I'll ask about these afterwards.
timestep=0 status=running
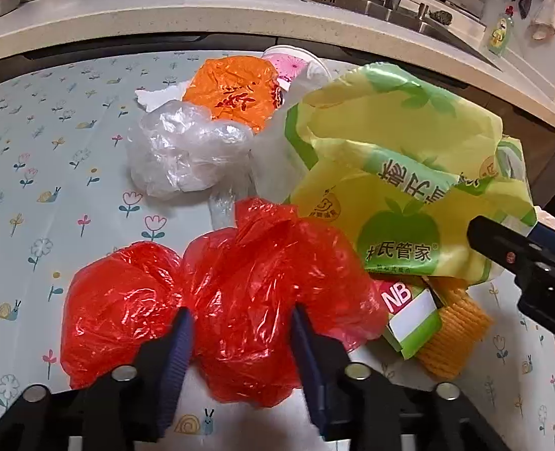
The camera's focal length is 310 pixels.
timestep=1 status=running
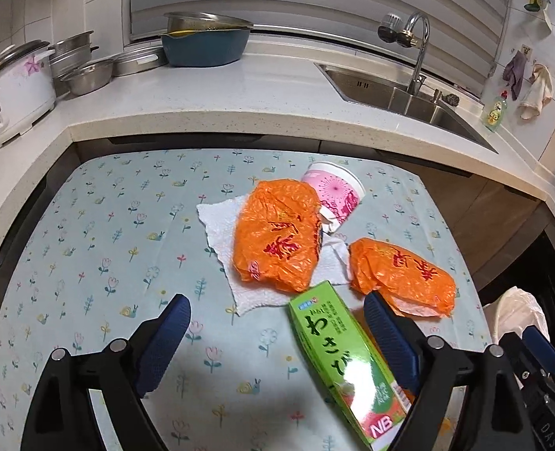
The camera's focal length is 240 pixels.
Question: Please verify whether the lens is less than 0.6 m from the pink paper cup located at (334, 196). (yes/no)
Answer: yes

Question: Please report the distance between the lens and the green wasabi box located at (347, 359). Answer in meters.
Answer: 0.165

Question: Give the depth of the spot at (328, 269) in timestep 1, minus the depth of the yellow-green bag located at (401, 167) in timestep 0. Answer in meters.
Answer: 0.135

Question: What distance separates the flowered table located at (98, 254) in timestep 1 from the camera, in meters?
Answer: 0.233

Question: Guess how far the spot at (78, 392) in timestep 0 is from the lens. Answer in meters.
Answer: 0.065

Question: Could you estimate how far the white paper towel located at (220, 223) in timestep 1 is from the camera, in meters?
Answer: 0.278

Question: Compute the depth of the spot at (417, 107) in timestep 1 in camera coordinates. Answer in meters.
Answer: 0.738

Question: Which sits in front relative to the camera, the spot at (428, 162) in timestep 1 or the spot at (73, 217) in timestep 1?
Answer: spot at (73, 217) in timestep 1

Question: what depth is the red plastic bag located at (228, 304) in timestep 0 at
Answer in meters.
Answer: 0.121

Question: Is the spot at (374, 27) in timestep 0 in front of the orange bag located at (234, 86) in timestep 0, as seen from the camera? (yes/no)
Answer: no

